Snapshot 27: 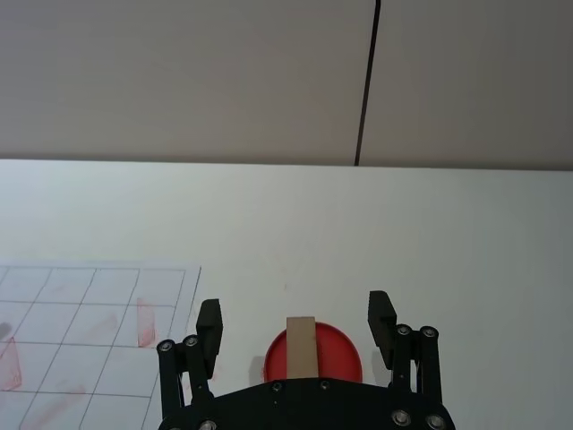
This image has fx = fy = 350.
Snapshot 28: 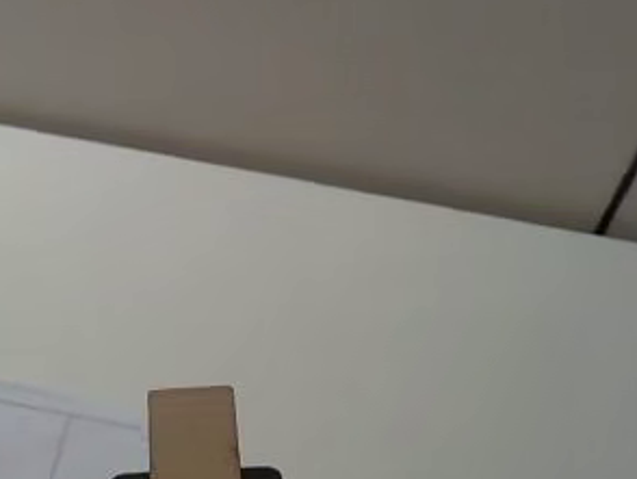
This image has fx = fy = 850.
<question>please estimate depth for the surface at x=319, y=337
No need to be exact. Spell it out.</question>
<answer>Thirty-five centimetres</answer>
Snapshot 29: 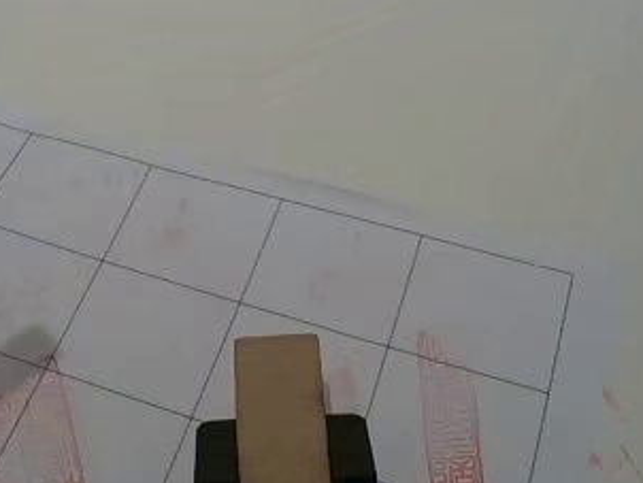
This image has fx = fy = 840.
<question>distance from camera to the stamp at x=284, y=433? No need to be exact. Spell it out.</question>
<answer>Sixteen centimetres</answer>
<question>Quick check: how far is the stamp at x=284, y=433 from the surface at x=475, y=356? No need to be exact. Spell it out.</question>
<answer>Eight centimetres</answer>
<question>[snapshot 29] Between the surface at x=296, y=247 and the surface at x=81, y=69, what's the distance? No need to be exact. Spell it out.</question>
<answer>Nine centimetres</answer>
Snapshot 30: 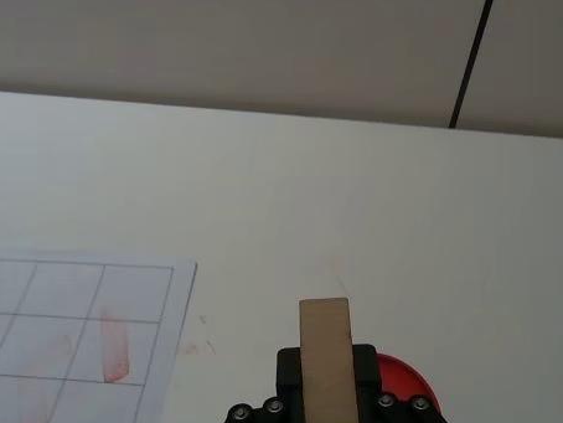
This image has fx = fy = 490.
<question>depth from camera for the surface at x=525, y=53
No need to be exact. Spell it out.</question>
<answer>Thirty-two centimetres</answer>
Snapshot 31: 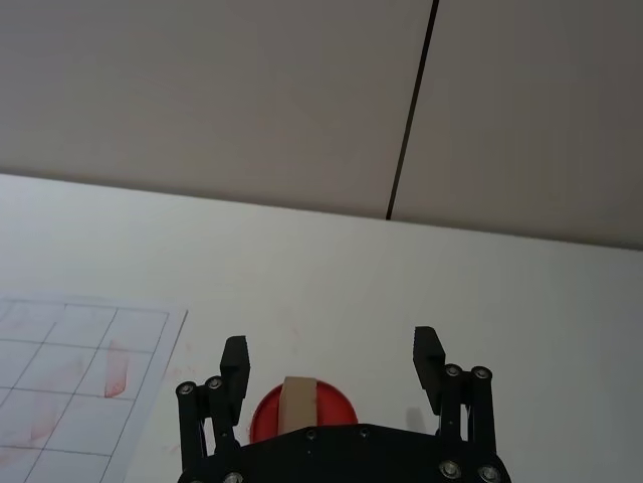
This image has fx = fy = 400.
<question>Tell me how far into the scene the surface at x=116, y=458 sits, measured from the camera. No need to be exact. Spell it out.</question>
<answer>Twenty-five centimetres</answer>
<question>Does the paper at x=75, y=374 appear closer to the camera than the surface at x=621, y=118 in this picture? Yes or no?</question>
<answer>Yes</answer>
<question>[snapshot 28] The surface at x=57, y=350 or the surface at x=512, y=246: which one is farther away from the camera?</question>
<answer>The surface at x=512, y=246</answer>
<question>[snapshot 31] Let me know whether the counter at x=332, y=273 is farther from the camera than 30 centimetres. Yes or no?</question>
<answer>Yes</answer>
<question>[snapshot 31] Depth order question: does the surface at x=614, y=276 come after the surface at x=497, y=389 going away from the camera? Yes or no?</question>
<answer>Yes</answer>
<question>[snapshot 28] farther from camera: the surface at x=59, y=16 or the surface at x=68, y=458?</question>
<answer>The surface at x=59, y=16</answer>
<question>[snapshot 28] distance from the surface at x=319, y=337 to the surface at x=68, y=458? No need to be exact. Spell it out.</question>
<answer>Eleven centimetres</answer>
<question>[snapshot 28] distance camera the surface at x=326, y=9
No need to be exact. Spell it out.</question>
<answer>Thirty-six centimetres</answer>
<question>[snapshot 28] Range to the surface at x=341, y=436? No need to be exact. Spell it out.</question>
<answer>Thirty-two centimetres</answer>
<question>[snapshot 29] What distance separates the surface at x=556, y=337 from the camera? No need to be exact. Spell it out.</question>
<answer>Twenty-three centimetres</answer>
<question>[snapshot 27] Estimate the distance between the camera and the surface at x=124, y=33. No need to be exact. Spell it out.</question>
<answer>Thirty-three centimetres</answer>
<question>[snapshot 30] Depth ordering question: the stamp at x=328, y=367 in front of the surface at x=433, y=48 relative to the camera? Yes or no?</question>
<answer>Yes</answer>
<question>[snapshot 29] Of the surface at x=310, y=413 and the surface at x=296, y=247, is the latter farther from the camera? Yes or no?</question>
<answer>Yes</answer>
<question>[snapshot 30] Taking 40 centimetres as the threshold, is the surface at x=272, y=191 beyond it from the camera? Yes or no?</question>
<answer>No</answer>
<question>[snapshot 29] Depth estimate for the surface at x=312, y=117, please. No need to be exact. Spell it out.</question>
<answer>Twenty-six centimetres</answer>
